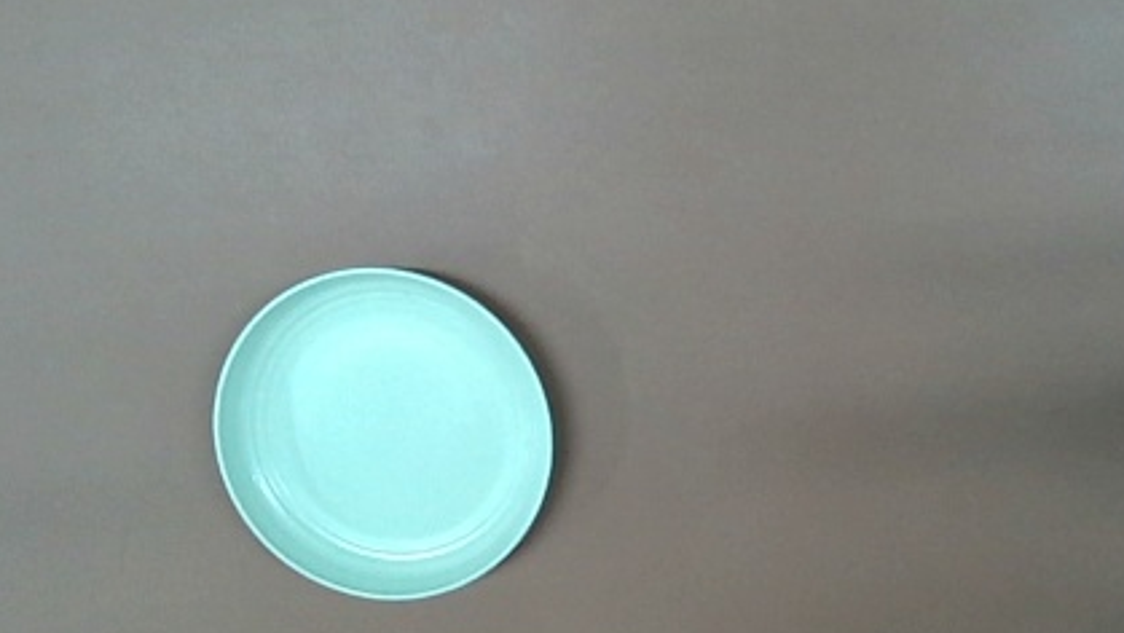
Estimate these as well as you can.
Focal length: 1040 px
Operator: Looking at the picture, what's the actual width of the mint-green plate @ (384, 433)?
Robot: About 20.0 centimeters, judging by the image.
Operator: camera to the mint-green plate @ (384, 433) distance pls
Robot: It's roughly 62.4 centimeters from the lens.
